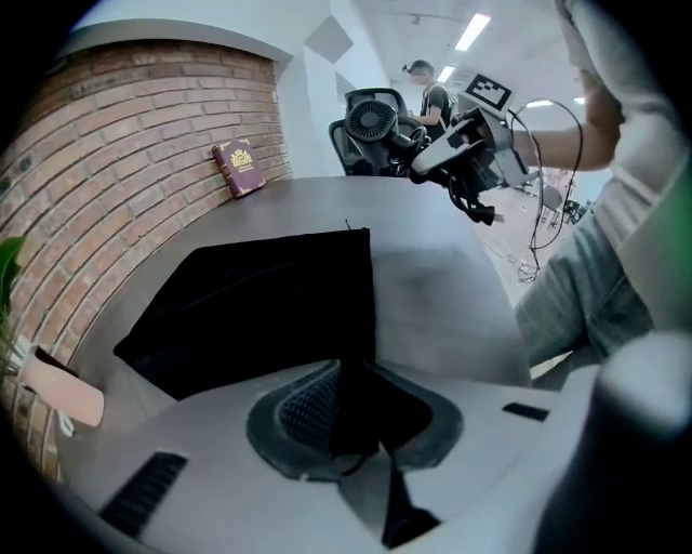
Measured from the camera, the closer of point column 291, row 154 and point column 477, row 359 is point column 477, row 359.
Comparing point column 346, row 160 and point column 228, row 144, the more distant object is point column 346, row 160.
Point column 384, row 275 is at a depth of 19 cm.
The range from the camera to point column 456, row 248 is 22 cm.
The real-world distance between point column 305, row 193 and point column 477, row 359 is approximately 54 cm.
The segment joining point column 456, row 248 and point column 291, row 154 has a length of 105 cm.
